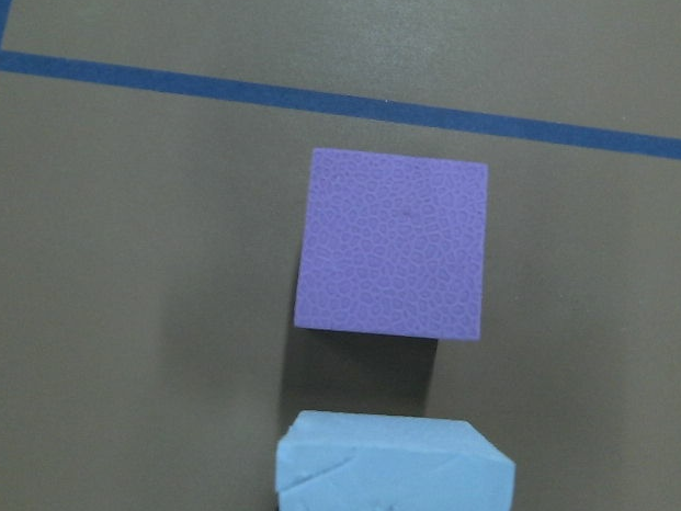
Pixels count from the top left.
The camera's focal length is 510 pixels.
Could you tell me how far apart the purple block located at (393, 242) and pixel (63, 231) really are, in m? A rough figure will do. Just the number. 0.15
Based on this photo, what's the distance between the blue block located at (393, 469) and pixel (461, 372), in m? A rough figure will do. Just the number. 0.10
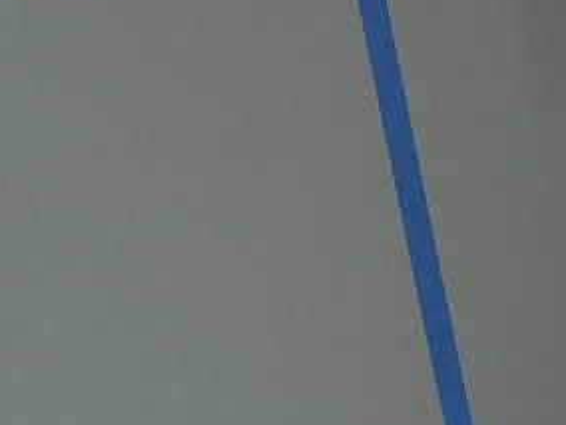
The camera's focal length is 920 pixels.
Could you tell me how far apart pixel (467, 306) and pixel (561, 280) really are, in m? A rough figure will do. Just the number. 0.03
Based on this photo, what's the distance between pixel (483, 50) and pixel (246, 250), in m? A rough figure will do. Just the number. 0.11
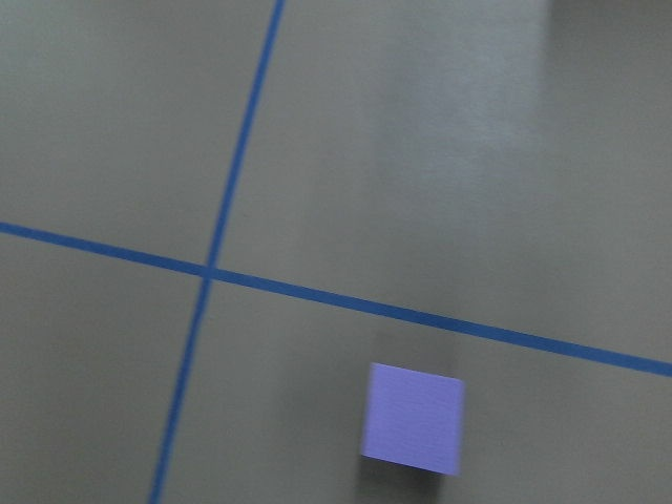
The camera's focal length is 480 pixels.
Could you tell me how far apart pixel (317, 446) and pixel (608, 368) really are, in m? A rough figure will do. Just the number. 0.23
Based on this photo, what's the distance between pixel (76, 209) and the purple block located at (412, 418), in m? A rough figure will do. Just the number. 0.36
